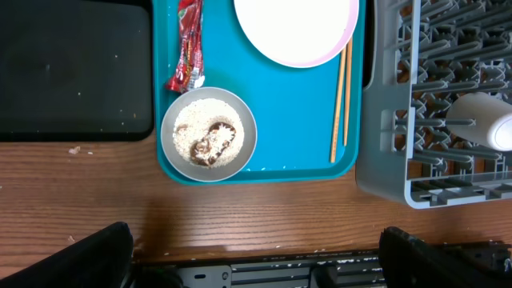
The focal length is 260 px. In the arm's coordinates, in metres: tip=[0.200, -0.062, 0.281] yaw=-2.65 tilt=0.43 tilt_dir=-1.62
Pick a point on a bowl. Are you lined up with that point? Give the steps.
Bowl: at (202, 174)
Spot straight below the gripper: (210, 152)
Offset right in the image ≈ -0.012 m
Offset up in the image ≈ -0.027 m
Image right, in the arm's axes = (cos(yaw), sin(yaw)) = (cos(-2.65), sin(-2.65)) = (-0.882, -0.472)
Image up, in the arm's axes = (-sin(yaw), cos(yaw)) = (0.472, -0.882)
Move = offset right × image right + offset up × image up = -0.012 × (-0.882, -0.472) + (-0.027) × (0.472, -0.882) = (-0.002, 0.029) m
New position = tip + move = (0.200, -0.062) + (-0.002, 0.029) = (0.198, -0.033) m
Distance to move = √((-0.002)² + 0.029²) = 0.029 m
Lined up (within 0.02 m)? 0.029 ≥ 0.02, so no
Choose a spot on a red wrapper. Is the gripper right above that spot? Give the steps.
Red wrapper: at (187, 80)
Spot straight below the gripper: (210, 152)
Offset right in the image ≈ -0.029 m
Offset up in the image ≈ 0.093 m
Image right, in the arm's axes = (cos(yaw), sin(yaw)) = (cos(-2.65), sin(-2.65)) = (-0.882, -0.472)
Image up, in the arm's axes = (-sin(yaw), cos(yaw)) = (0.472, -0.882)
Move = offset right × image right + offset up × image up = -0.029 × (-0.882, -0.472) + 0.093 × (0.472, -0.882) = (0.069, -0.068) m
New position = tip + move = (0.200, -0.062) + (0.069, -0.068) = (0.269, -0.130) m
Distance to move = √(0.069² + (-0.068)²) = 0.097 m
Lined up (within 0.02 m)? 0.097 ≥ 0.02, so no
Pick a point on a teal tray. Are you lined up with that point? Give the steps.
Teal tray: at (290, 101)
Spot straight below the gripper: (210, 152)
Offset right in the image ≈ 0.122 m
Offset up in the image ≈ 0.073 m
Image right, in the arm's axes = (cos(yaw), sin(yaw)) = (cos(-2.65), sin(-2.65)) = (-0.882, -0.472)
Image up, in the arm's axes = (-sin(yaw), cos(yaw)) = (0.472, -0.882)
Move = offset right × image right + offset up × image up = 0.122 × (-0.882, -0.472) + 0.073 × (0.472, -0.882) = (-0.073, -0.122) m
New position = tip + move = (0.200, -0.062) + (-0.073, -0.122) = (0.127, -0.184) m
Distance to move = √((-0.073)² + (-0.122)²) = 0.142 m
Lined up (within 0.02 m)? 0.142 ≥ 0.02, so no
